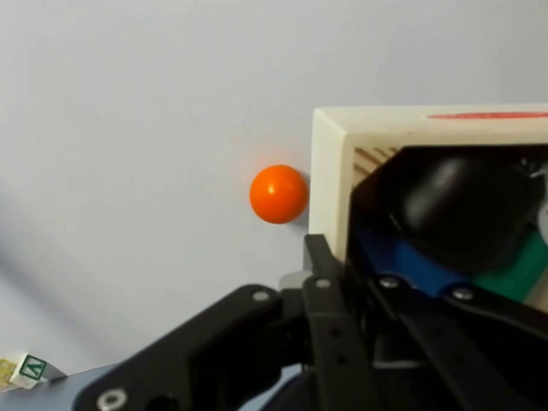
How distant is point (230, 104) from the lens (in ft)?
1.197

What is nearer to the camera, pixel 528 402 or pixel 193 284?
pixel 528 402

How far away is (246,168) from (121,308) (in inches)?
10.57

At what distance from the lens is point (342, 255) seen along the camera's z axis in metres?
0.149

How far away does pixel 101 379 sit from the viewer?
0.089 meters

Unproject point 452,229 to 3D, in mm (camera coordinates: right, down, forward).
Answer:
(60, 8, 153)

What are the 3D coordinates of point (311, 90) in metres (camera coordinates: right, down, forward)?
(0.030, -0.091, 0.357)

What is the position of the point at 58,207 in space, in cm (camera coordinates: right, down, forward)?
(-21.8, 0.2, 44.1)

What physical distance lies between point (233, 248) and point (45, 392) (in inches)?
16.57

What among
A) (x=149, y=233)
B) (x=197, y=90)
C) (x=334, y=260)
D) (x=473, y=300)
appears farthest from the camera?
(x=149, y=233)

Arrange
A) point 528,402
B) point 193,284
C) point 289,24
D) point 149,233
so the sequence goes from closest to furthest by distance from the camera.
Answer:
point 528,402 → point 289,24 → point 149,233 → point 193,284

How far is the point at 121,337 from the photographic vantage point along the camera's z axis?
1.920 feet

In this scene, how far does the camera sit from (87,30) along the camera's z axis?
0.326 m

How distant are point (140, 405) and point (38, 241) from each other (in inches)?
17.81

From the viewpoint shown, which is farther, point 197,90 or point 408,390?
point 197,90

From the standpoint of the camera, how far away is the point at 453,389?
8.1cm

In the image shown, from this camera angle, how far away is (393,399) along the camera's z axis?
87 mm

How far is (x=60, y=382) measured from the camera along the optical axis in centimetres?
65.2

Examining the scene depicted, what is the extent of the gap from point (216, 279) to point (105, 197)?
157 mm

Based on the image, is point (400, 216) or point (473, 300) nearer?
point (473, 300)

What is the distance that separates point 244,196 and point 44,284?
0.280m

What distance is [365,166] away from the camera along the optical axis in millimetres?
150
